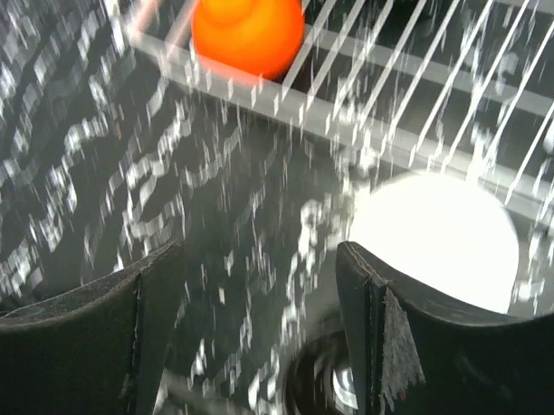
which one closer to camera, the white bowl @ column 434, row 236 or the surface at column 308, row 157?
The white bowl @ column 434, row 236.
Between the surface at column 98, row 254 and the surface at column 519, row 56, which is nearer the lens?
The surface at column 519, row 56.
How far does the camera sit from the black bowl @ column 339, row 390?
About 0.32 metres.
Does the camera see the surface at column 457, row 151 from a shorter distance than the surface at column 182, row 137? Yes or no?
Yes.
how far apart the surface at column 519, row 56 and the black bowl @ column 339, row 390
About 0.35 metres.
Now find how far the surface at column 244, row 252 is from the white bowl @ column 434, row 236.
About 0.18 metres.
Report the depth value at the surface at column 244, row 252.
About 0.37 metres.
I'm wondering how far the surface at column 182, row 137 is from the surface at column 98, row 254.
About 0.17 metres.
